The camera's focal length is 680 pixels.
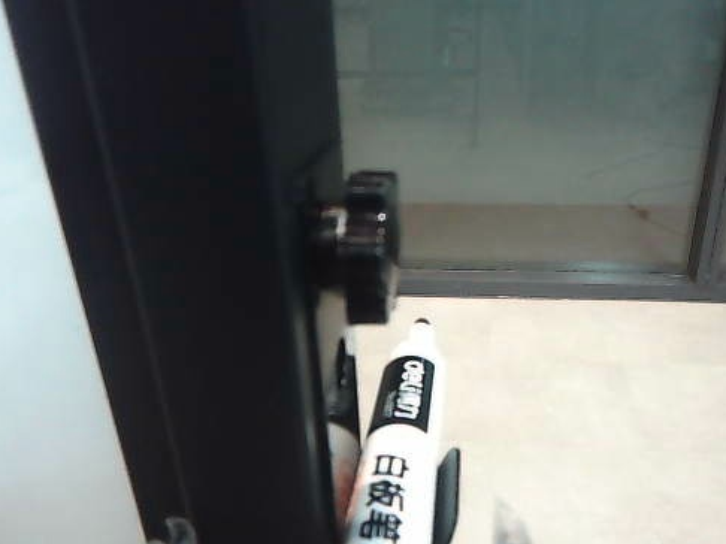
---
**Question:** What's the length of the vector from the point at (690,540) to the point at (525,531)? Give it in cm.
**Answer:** A straight line from the point at (690,540) to the point at (525,531) would be 27.6cm long.

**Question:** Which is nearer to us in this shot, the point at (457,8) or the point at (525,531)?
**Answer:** When the point at (457,8) and the point at (525,531) are compared by distance to the camera, the closer is the point at (525,531).

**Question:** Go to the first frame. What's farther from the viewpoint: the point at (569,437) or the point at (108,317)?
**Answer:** Between the point at (569,437) and the point at (108,317), the greater distance from the camera belongs to the point at (569,437).

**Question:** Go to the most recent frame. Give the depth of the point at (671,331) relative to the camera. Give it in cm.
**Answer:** The z-distance from the camera to the point at (671,331) is 170.2cm.

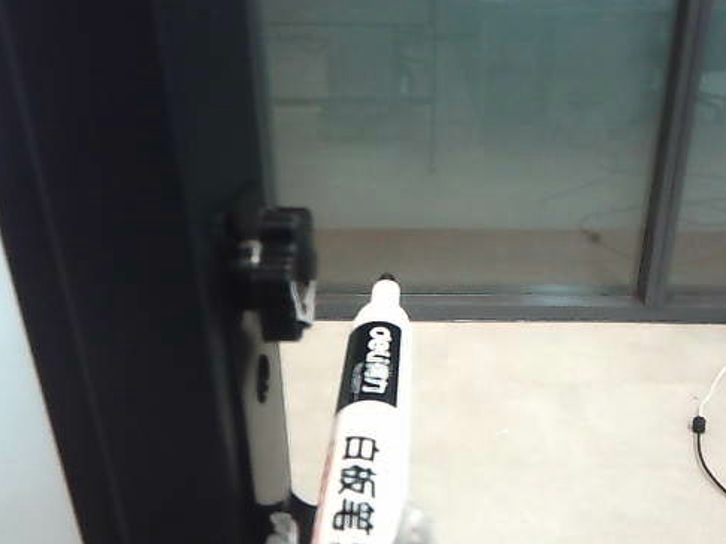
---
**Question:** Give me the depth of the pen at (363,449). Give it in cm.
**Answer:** From the lens, the pen at (363,449) is about 11.6cm away.

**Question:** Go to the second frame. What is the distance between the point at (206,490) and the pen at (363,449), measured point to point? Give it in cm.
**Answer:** The vector from the point at (206,490) to the pen at (363,449) has a length of 2.6cm.

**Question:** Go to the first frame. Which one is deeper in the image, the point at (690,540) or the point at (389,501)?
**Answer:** Of the point at (389,501) and the point at (690,540), the one sitting further away is the point at (690,540).

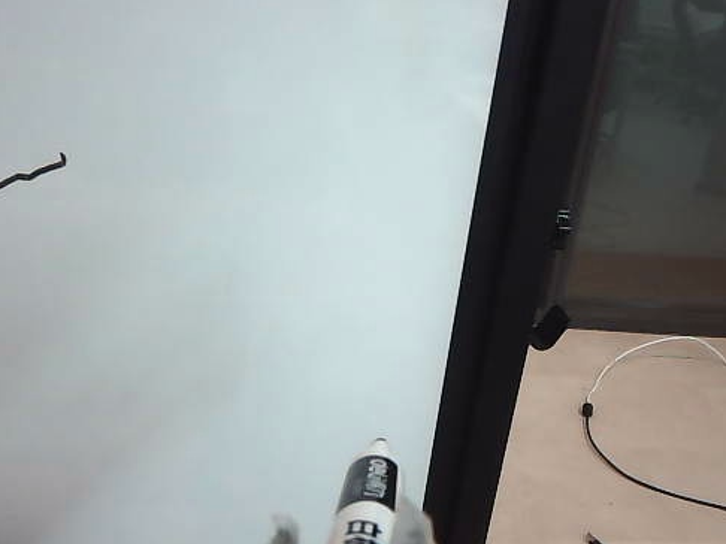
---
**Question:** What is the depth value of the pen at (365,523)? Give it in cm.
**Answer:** Seen from the camera, the pen at (365,523) lies at a depth of 10.3cm.

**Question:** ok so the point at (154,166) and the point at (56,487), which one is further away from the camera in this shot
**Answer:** Of the two, the point at (154,166) and the point at (56,487), the farther is the point at (56,487).

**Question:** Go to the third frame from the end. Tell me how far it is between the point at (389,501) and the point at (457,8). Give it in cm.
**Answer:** The real-world distance between the point at (389,501) and the point at (457,8) is approximately 160.8cm.

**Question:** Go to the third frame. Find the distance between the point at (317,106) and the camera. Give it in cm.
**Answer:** In camera coordinates, the point at (317,106) has a depth of 28.9cm.

